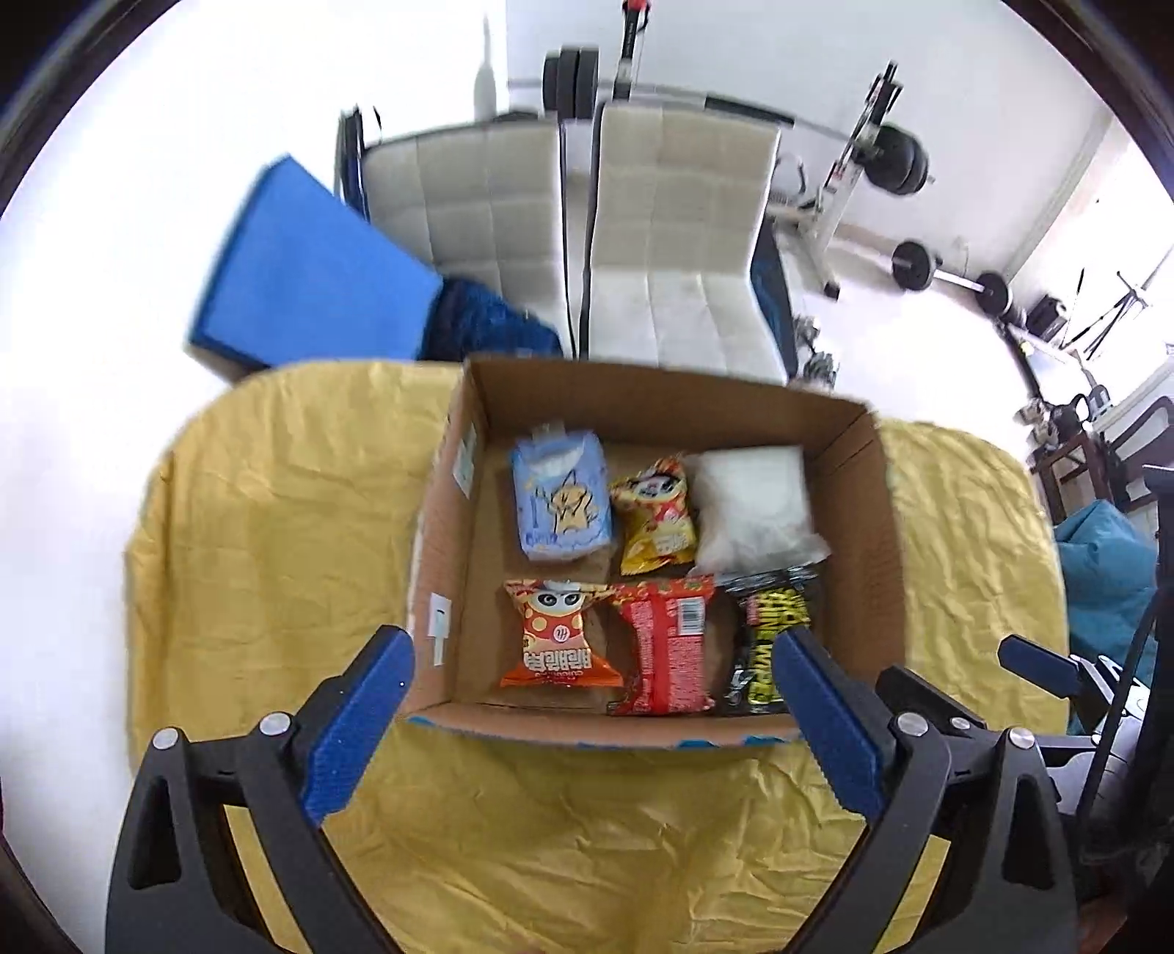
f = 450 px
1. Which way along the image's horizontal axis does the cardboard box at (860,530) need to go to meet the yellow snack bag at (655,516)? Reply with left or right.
left
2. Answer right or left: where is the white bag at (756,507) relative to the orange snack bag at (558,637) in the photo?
right
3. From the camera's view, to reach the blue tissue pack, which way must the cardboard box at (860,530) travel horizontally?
left
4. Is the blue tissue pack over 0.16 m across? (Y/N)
N
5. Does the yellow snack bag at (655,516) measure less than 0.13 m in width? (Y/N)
Y
